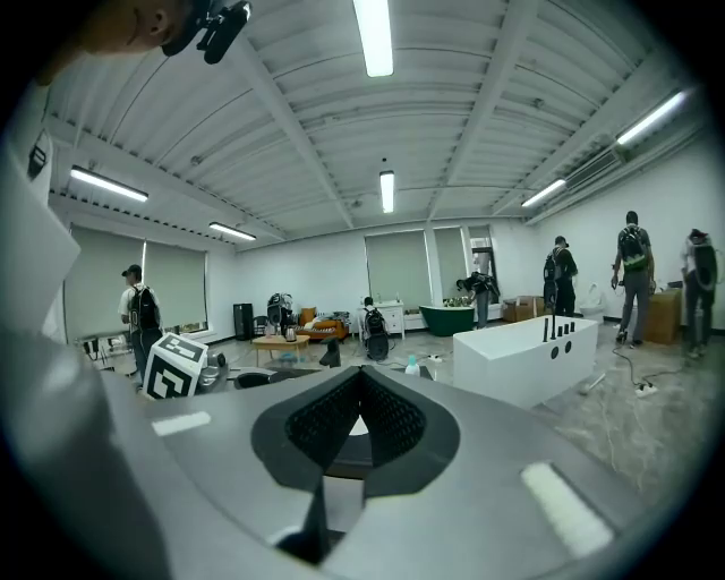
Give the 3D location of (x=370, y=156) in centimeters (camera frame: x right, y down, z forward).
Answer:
(11.3, -173.4, 204.0)

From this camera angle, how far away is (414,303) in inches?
166.59

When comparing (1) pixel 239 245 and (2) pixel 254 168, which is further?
(1) pixel 239 245

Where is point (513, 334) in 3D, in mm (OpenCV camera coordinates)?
(1468, 504, 1308)

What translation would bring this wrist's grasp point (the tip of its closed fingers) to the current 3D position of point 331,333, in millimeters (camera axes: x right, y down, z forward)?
(-679, 1051, 3503)

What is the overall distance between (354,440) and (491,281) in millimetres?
4150

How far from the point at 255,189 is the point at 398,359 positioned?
3602 mm

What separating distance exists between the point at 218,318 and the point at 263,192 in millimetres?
3764

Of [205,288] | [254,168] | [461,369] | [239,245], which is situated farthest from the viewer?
[239,245]

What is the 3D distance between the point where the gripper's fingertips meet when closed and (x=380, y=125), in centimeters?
231.2

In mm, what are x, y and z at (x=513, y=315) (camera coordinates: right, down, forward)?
(3519, 759, 3193)

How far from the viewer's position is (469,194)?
3043 mm

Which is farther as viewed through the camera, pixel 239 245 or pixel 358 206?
pixel 239 245

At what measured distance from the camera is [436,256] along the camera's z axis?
411.6 cm

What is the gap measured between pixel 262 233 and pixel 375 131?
3907 mm

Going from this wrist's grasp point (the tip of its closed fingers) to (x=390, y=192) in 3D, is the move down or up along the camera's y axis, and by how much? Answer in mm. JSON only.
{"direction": "up", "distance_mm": 1432}

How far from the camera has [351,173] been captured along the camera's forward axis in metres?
2.377

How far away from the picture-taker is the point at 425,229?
417.6 cm

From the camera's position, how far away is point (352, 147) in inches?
72.42

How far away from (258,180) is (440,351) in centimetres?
399.5

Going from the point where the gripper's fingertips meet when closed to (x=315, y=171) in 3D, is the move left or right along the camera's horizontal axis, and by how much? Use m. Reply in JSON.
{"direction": "left", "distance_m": 0.612}

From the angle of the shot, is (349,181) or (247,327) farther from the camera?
(247,327)

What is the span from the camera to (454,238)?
4.136 meters

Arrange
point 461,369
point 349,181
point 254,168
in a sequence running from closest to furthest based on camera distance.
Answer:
point 461,369
point 254,168
point 349,181

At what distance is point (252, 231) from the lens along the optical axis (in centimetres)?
393.4

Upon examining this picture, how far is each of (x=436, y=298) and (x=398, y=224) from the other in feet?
6.973

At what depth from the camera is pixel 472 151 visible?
1844 mm
